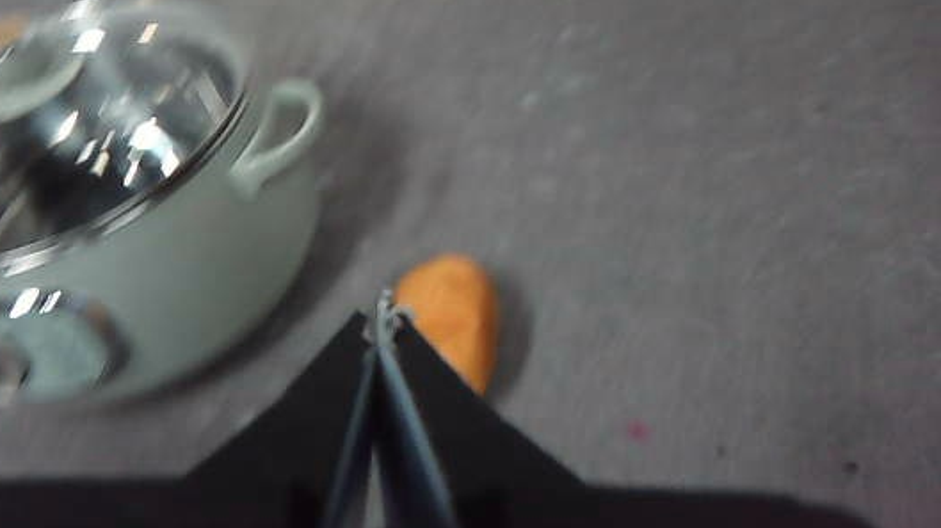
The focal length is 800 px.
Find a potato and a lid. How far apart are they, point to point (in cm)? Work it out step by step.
Potato: pixel (450, 315), depth ≈ 39.0 cm
Lid: pixel (52, 132), depth ≈ 53.6 cm
Gap across the image ≈ 27.2 cm
Depth gap = 53.6 - 39.0 = 14.6 cm
Straight-line distance = √(gap across the image² + depth gap²) = √(27.2² + 14.6²) = 30.9 cm
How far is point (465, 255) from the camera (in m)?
0.487
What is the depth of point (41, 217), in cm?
53.8
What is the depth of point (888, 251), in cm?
42.0
